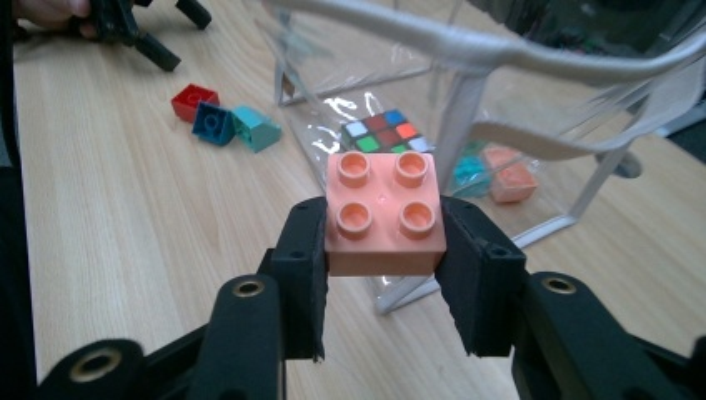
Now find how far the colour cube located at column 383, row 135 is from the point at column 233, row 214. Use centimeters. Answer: Somewhere around 13.7 centimeters.
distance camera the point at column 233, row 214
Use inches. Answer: About 11.7 inches.
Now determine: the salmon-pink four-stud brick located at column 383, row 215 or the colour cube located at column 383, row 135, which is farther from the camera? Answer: The colour cube is the farther one.
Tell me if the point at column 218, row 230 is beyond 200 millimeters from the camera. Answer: yes
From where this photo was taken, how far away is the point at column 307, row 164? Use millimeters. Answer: Estimated at 338 millimeters.
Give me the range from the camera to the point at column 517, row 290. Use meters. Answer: About 0.073 meters from the camera.
